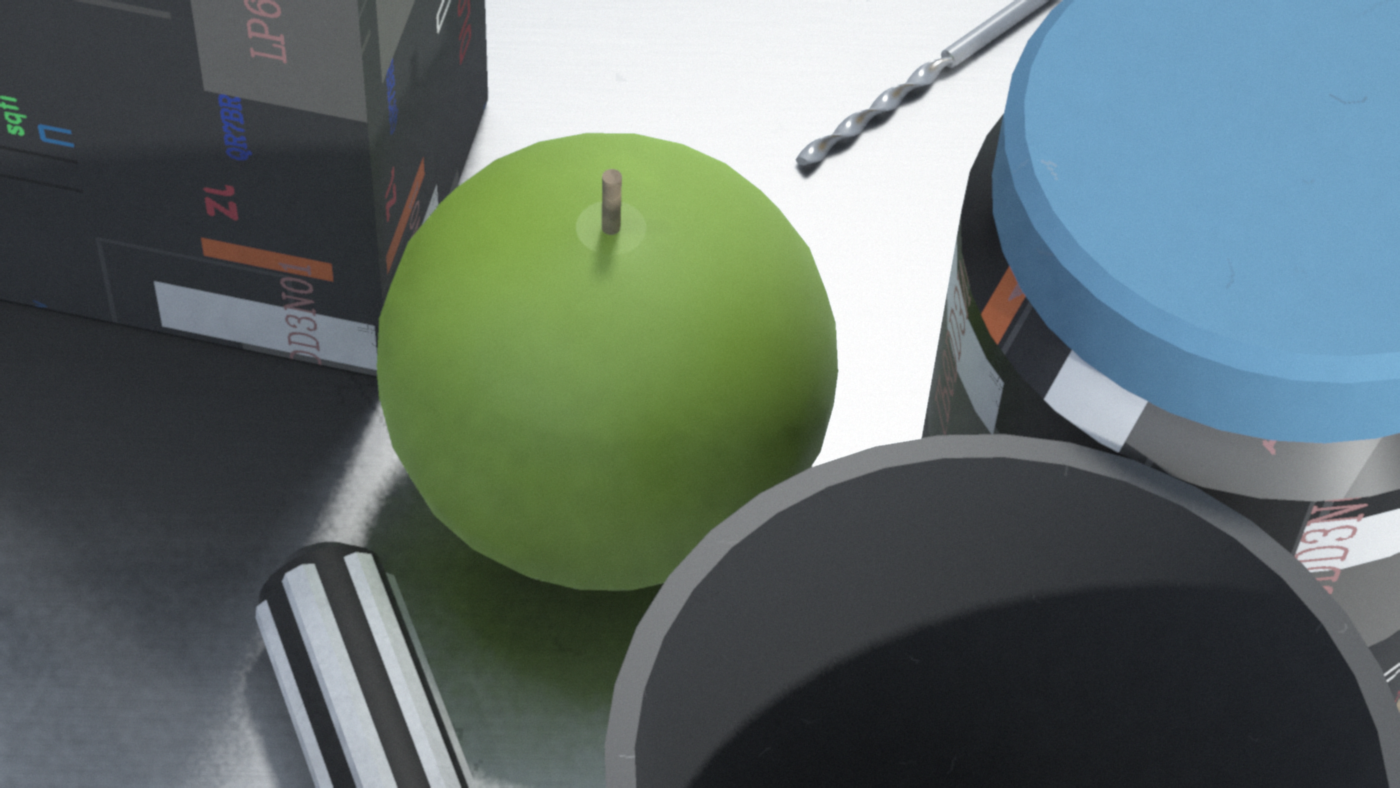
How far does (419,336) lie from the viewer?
37.5 cm

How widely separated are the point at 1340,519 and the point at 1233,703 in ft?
0.077

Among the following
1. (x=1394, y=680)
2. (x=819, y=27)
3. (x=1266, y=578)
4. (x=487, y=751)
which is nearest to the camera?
(x=1266, y=578)

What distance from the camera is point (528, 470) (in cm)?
36.8

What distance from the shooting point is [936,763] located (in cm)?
35.0

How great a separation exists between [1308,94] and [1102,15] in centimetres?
2.5

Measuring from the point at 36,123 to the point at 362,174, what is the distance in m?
0.047

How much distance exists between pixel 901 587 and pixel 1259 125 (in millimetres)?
65

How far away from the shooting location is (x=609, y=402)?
0.364m

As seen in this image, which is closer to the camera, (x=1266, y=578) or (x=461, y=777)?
(x=1266, y=578)

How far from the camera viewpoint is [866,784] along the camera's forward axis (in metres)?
0.351

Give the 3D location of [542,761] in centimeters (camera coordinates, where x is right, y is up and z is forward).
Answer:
(-2.1, -5.0, 39.1)

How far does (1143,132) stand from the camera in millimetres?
317

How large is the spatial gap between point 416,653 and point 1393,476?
5.40 inches

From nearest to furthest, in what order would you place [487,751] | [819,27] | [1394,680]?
[1394,680]
[487,751]
[819,27]

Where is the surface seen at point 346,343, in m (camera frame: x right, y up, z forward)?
(-0.052, 0.007, 0.422)

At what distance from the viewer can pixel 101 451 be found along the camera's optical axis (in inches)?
16.45

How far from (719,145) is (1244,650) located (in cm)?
16.8

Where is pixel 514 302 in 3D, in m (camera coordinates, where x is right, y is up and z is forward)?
(-0.024, 0.012, 0.367)

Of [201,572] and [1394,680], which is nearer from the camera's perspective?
[1394,680]

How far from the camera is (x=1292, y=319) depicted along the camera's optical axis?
0.993ft

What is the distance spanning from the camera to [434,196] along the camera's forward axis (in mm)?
433
